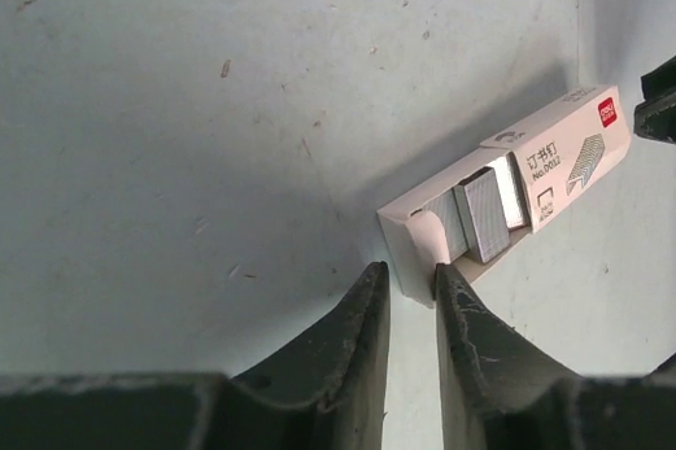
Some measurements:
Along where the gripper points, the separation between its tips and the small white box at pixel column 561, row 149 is 4.2 cm.
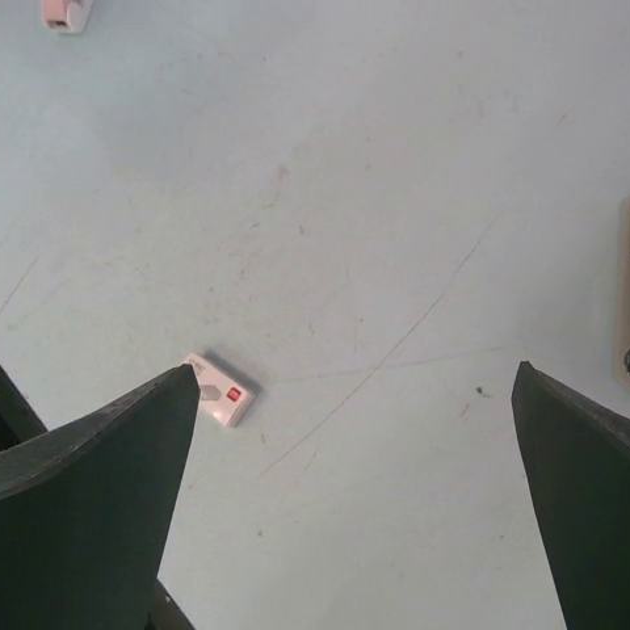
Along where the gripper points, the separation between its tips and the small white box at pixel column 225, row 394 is 12.6 cm.
